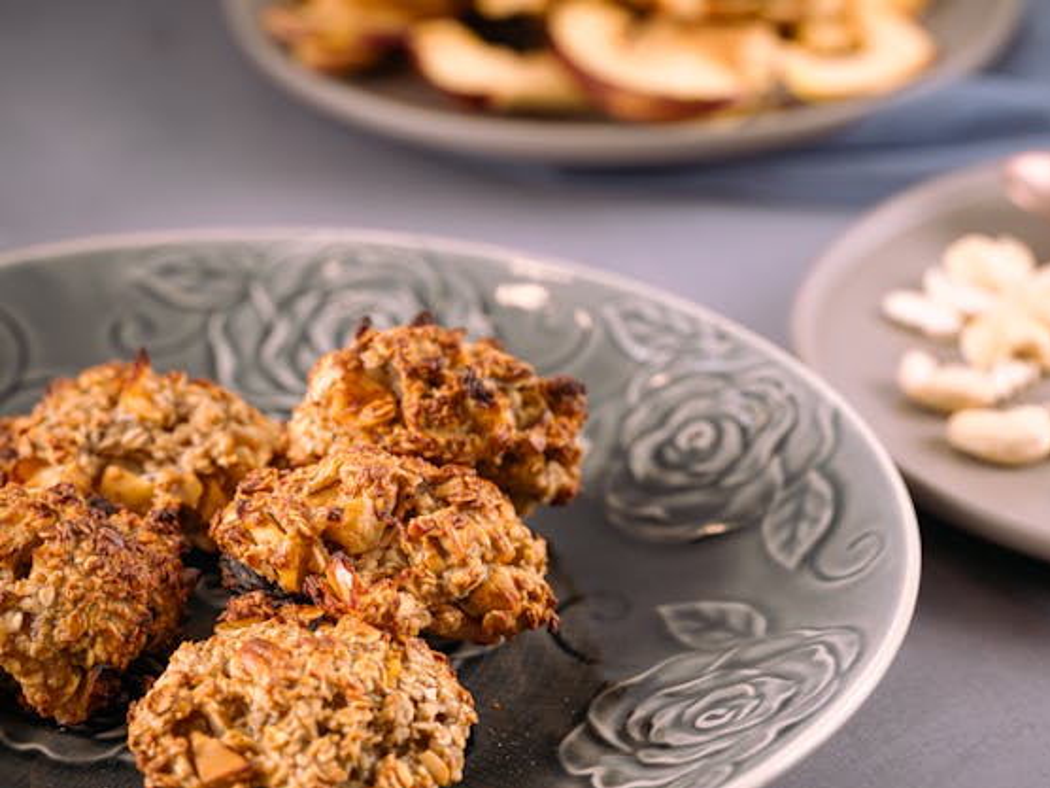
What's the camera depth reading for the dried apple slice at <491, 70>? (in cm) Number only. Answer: 69.2
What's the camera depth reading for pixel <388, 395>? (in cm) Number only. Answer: 48.4
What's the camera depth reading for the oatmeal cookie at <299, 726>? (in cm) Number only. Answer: 42.9
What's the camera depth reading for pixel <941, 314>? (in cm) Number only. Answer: 61.1
